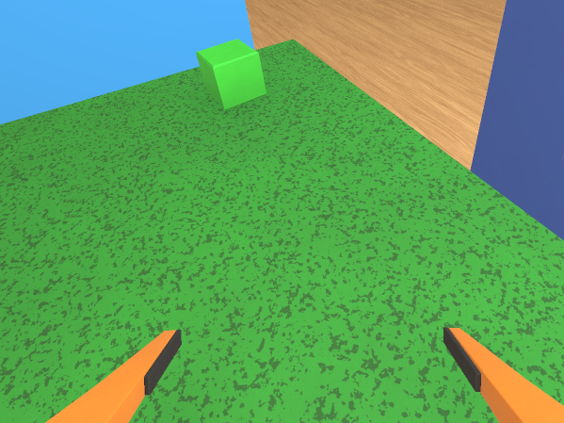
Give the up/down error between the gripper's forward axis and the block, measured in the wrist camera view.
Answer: up 121 mm
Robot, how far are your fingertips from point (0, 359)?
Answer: 137 mm
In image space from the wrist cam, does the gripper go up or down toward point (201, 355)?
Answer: down
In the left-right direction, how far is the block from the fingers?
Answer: left 60 mm
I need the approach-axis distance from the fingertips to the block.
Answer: 158 mm
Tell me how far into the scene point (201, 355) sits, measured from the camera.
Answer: 160 mm
